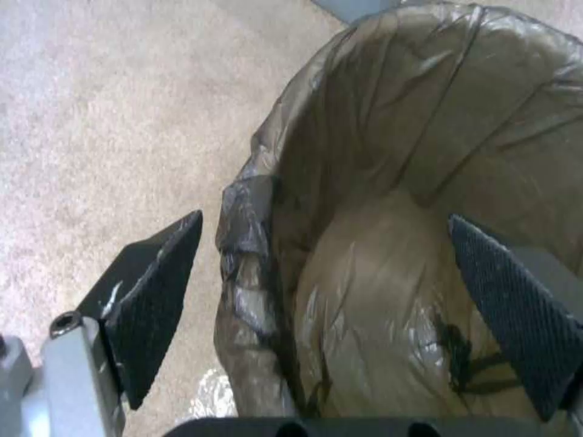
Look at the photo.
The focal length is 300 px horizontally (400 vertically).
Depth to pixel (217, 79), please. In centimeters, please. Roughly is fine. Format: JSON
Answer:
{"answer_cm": 47}
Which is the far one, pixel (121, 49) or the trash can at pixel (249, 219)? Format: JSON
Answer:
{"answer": "pixel (121, 49)"}
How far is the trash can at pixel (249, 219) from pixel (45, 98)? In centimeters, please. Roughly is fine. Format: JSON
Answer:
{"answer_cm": 47}
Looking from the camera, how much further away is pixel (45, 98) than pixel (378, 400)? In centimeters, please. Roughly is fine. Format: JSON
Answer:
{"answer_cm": 11}
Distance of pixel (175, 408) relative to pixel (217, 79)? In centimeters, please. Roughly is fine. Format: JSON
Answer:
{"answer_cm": 35}
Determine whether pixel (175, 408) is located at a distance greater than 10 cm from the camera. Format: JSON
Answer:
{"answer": true}
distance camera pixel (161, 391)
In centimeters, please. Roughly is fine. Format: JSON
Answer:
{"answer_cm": 31}
